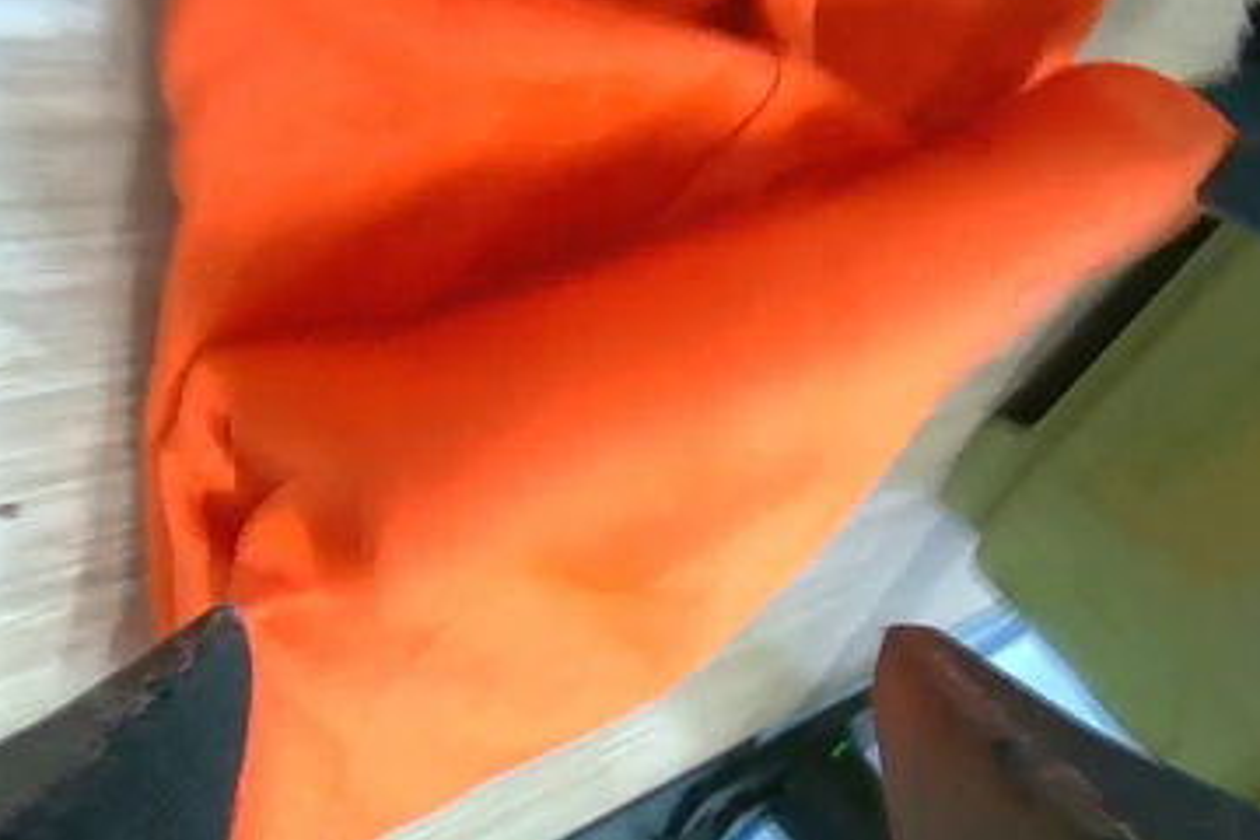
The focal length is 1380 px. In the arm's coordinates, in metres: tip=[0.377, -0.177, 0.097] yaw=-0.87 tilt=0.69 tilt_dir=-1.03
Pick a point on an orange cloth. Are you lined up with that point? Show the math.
Orange cloth: pixel (635, 148)
Going straight down, the gripper lands at: (231, 243)
Error right in the picture: about 0.060 m
Error up in the picture: about -0.010 m, after correcting for the viewing angle (in raw pixels, the point is above the landing spot)
Picture right, in the arm's axes = (cos(yaw), sin(yaw)) = (cos(-0.87), sin(-0.87)) = (0.645, -0.764)
Picture up, in the arm's axes = (-sin(yaw), cos(yaw)) = (0.764, 0.645)
Move = error right * picture right + error up * picture up = 0.060 * (0.645, -0.764) + (-0.010) * (0.764, 0.645) = (0.031, -0.052) m
New position = tip + move = (0.377, -0.177) + (0.031, -0.052) = (0.408, -0.229) m
Distance to move = sqrt(0.031^2 + (-0.052)^2) = 0.061 m
Lined up (within 0.02 m)? 0.061 >= 0.02, so no
